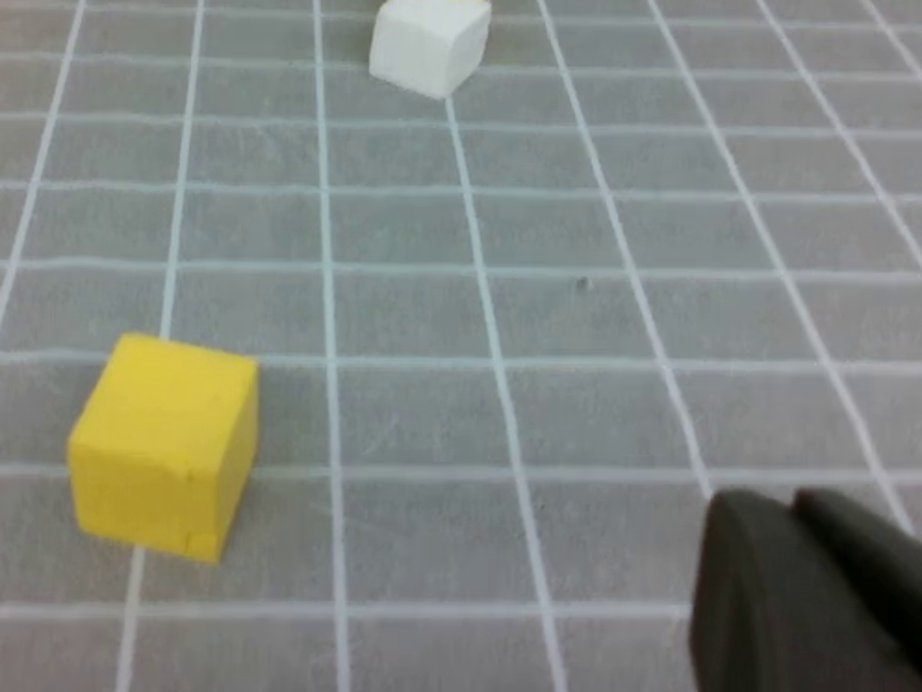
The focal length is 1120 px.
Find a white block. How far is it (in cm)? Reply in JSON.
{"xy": [433, 28], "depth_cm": 41.6}
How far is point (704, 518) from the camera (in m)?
0.295
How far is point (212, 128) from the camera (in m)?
0.410
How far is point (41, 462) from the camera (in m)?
0.296
